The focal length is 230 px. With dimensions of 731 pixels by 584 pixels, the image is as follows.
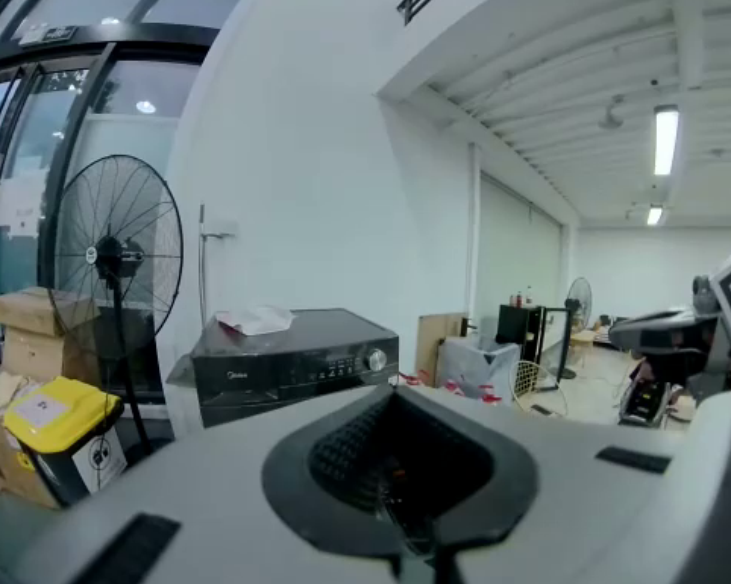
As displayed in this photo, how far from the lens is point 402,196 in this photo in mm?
1630

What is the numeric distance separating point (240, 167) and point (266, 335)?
3.264ft

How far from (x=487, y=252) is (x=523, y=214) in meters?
1.337

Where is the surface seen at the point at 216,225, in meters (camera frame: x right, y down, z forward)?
(-0.799, -0.338, 1.092)

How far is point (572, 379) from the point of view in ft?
8.037

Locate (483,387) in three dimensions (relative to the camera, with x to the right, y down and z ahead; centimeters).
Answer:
(78.8, 67.2, 139.8)

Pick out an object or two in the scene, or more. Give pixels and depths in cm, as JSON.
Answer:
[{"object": "machine", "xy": [294, 358], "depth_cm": 59.0}]

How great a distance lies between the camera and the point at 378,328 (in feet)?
2.766

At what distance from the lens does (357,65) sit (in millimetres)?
1290

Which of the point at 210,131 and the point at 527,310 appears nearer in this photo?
the point at 210,131

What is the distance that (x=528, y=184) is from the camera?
2650 mm

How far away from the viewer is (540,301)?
11.544 ft

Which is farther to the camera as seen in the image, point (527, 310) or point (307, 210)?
point (527, 310)

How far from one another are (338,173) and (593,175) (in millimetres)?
3697

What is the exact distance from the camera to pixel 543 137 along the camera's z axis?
5.857ft

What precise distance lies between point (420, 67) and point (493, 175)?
1.894 meters

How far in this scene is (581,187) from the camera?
8.675 feet

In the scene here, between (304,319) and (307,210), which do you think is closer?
(304,319)
